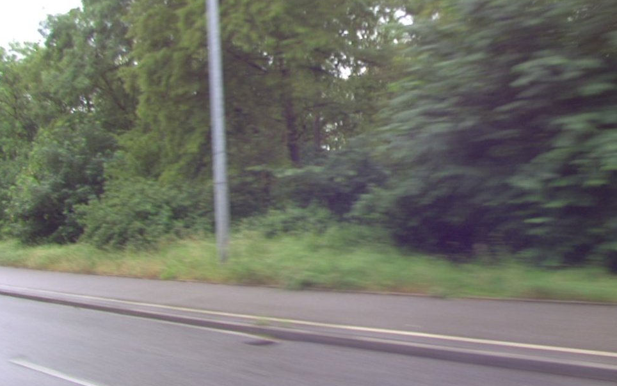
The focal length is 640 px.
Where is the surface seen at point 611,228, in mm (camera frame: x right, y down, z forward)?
(4868, 559, 9974)

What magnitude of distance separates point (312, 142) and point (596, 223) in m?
40.4

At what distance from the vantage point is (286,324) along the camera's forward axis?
9.63 meters

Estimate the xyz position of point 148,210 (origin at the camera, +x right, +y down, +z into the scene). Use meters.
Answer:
(-5.56, 0.61, 22.65)

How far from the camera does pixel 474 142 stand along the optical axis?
1249 cm

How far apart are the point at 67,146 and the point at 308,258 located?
67.0 feet

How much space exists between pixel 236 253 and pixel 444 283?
6335 millimetres

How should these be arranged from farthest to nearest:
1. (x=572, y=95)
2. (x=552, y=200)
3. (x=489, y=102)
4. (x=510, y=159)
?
(x=510, y=159)
(x=489, y=102)
(x=552, y=200)
(x=572, y=95)

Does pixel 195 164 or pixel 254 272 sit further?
pixel 195 164

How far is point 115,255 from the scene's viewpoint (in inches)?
888

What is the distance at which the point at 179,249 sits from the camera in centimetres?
1857

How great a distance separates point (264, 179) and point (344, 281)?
10.4 metres

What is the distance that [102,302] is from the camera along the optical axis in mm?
14854

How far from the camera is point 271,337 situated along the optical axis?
30.1ft

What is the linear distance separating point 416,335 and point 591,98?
18.9 feet

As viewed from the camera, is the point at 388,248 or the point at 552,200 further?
the point at 388,248

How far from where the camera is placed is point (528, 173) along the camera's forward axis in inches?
419

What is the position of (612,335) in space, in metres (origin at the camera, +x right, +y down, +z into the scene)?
(3.52, 1.60, 7.12)

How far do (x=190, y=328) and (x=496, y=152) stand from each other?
7653 millimetres

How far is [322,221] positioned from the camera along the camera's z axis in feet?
59.5

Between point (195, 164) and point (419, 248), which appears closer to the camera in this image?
point (419, 248)

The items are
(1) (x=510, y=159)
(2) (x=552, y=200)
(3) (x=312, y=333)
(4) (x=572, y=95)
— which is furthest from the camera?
(1) (x=510, y=159)

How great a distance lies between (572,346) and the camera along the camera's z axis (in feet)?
22.1
